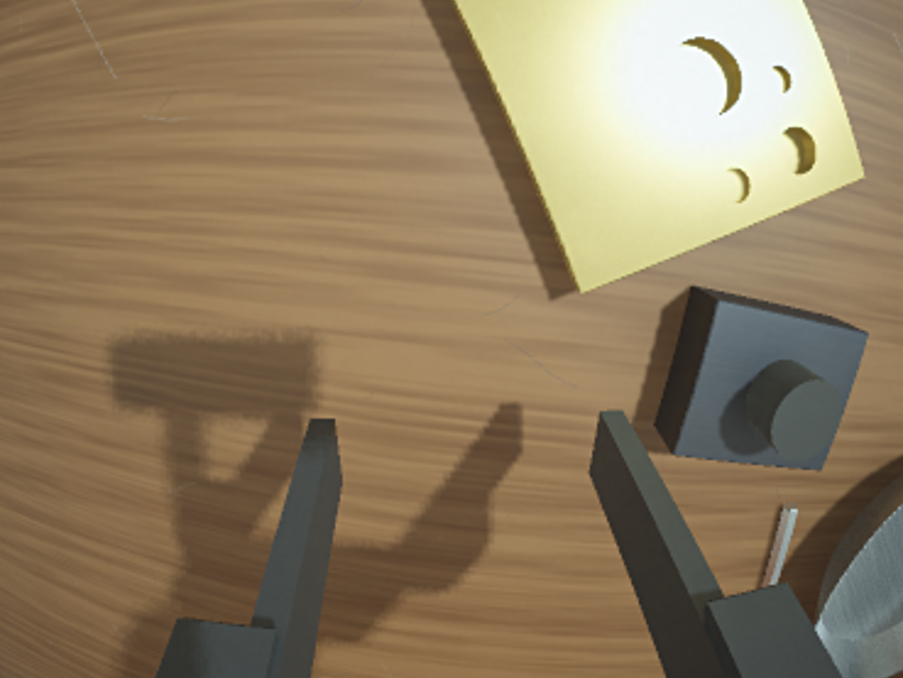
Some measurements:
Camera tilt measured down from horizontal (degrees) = 74
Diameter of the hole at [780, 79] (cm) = 0.9
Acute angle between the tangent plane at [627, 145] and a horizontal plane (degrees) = 0
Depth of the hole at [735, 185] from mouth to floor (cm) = 0.3
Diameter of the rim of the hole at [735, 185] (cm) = 1.1
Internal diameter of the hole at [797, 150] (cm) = 1.5
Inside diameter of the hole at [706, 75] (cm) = 2.4
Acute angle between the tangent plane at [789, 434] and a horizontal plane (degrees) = 1
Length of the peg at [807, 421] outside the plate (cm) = 1.9
